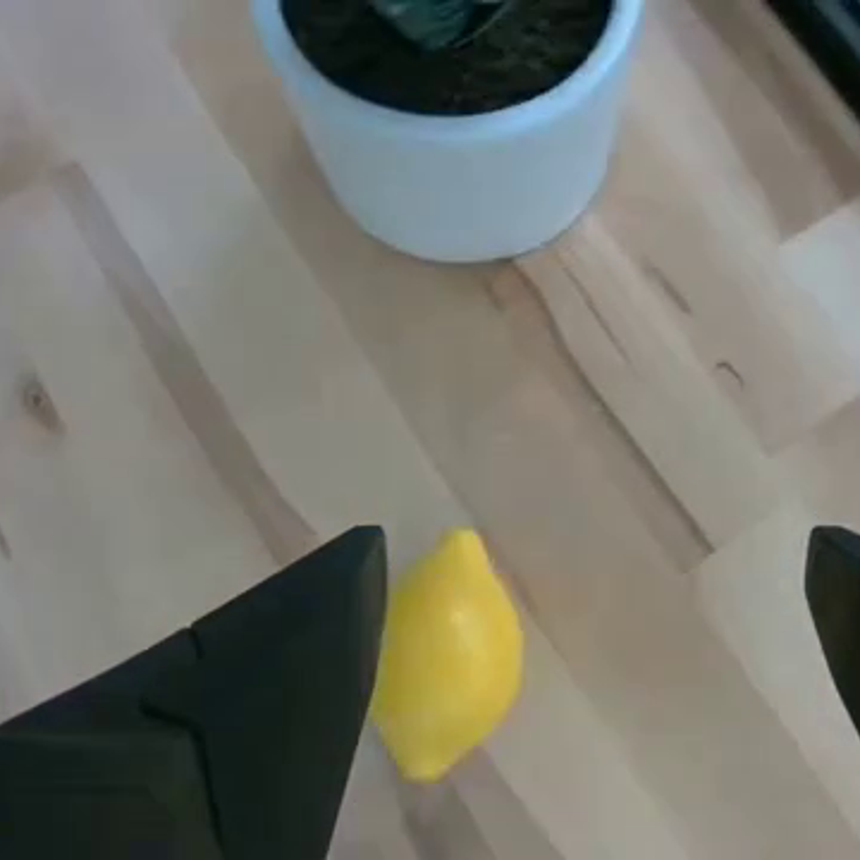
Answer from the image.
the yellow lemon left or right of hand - left
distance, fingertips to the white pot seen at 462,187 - 5 inches
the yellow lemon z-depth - 8 inches
